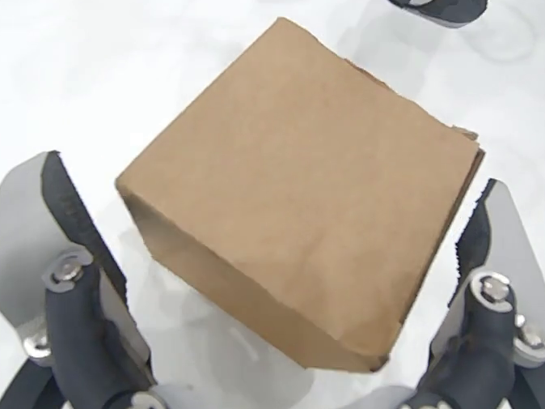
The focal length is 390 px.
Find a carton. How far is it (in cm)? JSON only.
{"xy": [296, 199], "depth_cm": 10.2}
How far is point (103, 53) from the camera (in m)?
0.210
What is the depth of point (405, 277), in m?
0.098
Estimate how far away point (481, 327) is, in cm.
7.6
